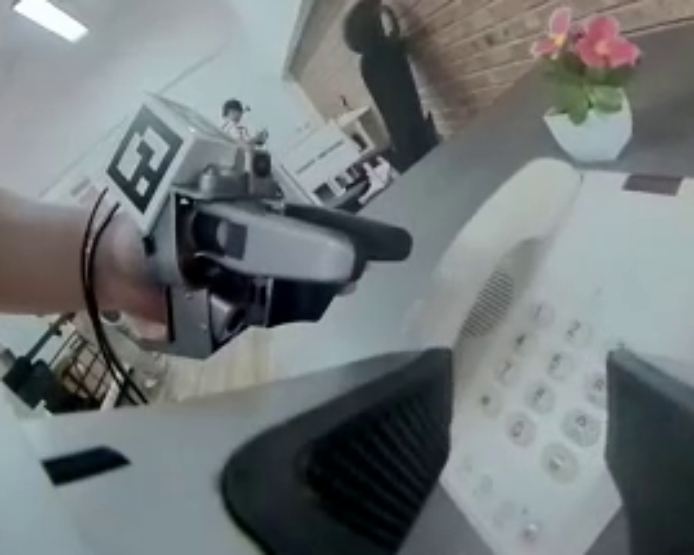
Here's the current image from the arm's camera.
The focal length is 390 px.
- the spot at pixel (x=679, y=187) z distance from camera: 0.143 m.
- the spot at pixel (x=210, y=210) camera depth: 0.231 m.
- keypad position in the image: (x=537, y=403)
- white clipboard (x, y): No white clipboard in this image.
